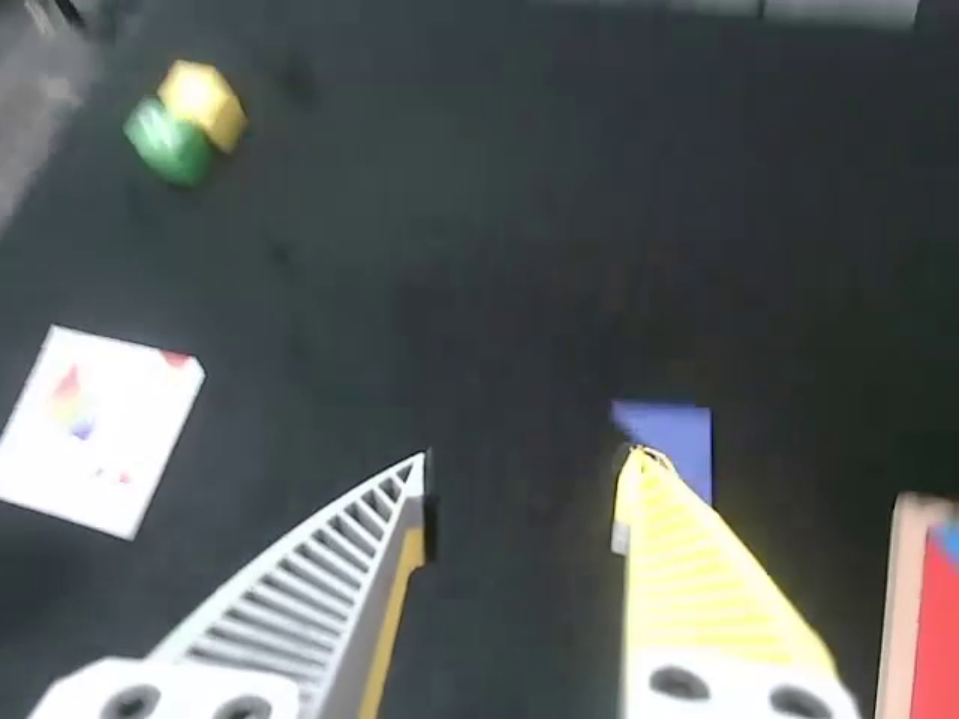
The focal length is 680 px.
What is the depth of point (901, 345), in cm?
33.0
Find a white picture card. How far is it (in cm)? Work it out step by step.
Position in the image: (98, 427)
Edge pixels: (54, 516), (130, 343)
Apparent size = sqrt((130 - 54)^2 + (516 - 343)^2) = 189 px
Real size ≈ 10.2 cm
Distance = focal length * real size / apparent size = 680 * 10.2 / 189 = 36.7 cm
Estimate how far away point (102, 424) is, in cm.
38.5
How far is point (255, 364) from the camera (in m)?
0.382
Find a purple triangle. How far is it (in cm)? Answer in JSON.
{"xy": [670, 435], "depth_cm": 32.5}
